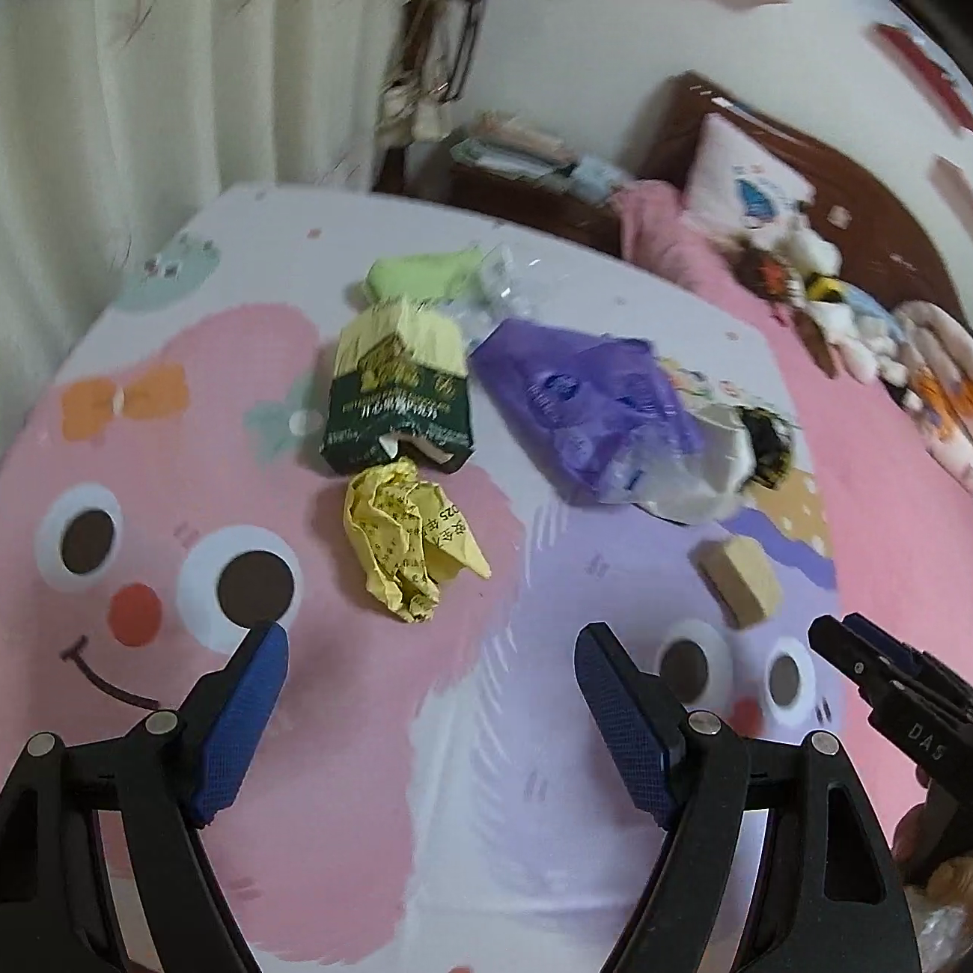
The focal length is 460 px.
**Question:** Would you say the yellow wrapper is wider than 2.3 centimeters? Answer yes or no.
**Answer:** yes

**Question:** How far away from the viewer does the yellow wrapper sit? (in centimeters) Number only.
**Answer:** 21.4

